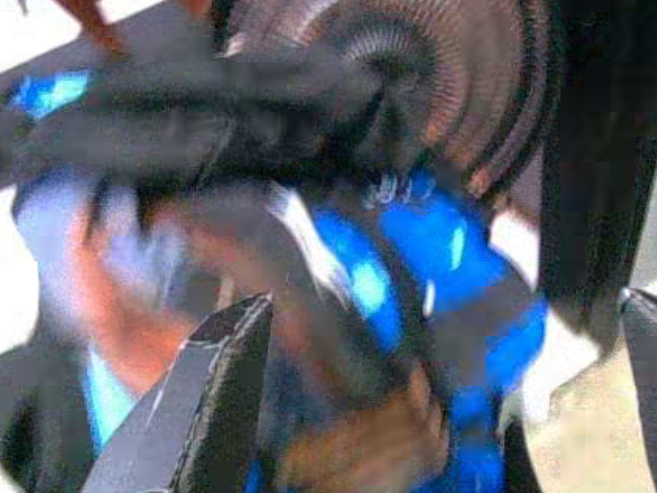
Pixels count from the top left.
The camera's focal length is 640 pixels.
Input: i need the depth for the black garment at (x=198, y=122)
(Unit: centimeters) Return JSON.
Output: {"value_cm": 32.3}
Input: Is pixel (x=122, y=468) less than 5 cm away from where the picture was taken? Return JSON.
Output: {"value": false}
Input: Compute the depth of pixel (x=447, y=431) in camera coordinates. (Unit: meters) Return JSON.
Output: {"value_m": 0.263}
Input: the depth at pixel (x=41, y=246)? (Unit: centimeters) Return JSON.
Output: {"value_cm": 27.9}
